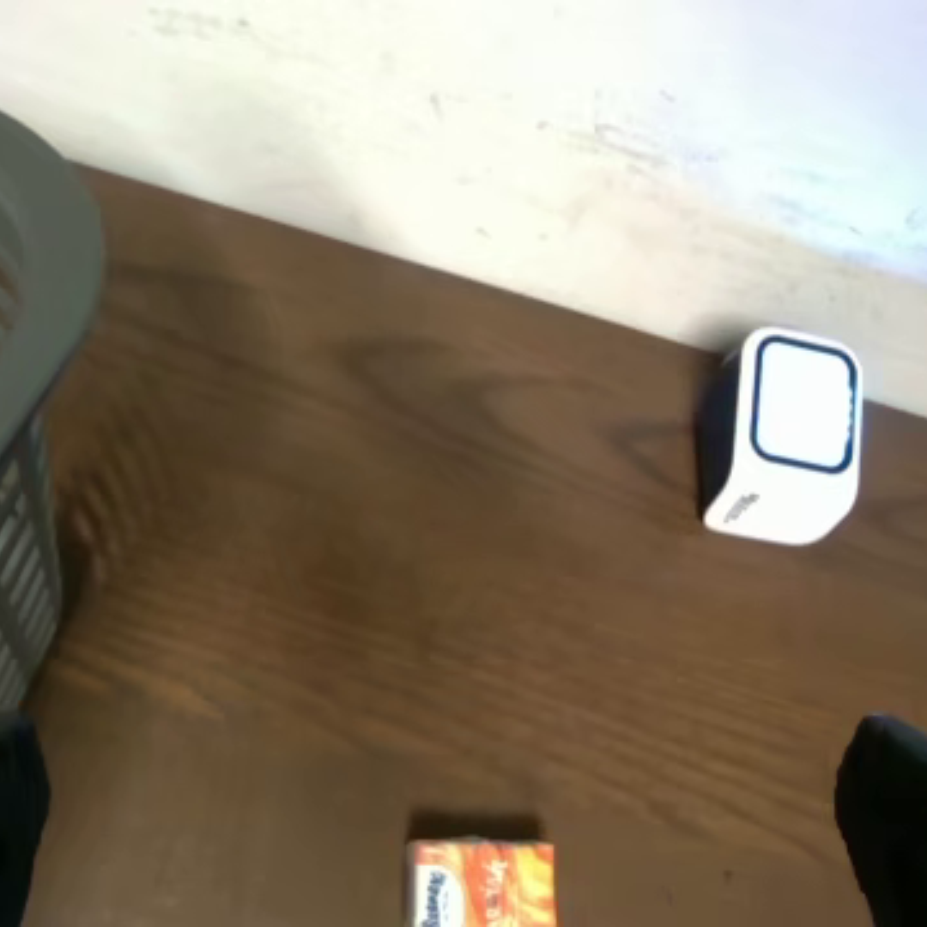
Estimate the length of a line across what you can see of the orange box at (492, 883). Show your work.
Physical size ~ 7.1 cm
Edge pixels: (410, 883), (552, 883)
Size in pixels = 552 - 410 = 142 px
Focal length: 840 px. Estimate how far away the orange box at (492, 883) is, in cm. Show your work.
Distance from the camera = focal length * physical size / size in pixels = 840 * 7.1 / 142 = 42.0 cm
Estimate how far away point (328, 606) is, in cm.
48.6
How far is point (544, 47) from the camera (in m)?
0.473
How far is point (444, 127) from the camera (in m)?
0.530
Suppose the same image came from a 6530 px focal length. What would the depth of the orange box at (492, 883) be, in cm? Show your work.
Distance from the camera = focal length * physical size / size in pixels = 6530 * 7.1 / 142 = 326.5 cm
